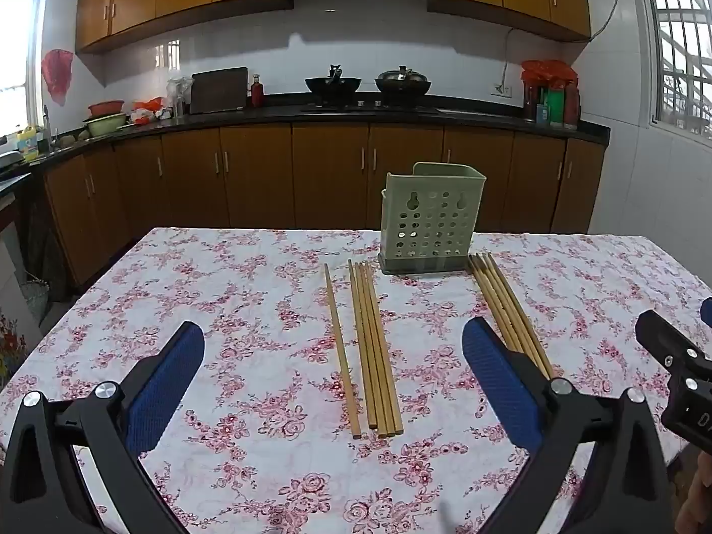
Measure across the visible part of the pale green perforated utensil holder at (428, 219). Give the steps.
Real size: about 15.4 cm
Edge pixels: (429, 272), (435, 163)
Size in pixels = sqrt((435 - 429)^2 + (272 - 163)^2) = 109 px
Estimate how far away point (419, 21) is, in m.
1.631
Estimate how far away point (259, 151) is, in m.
1.493
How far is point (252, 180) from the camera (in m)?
1.562
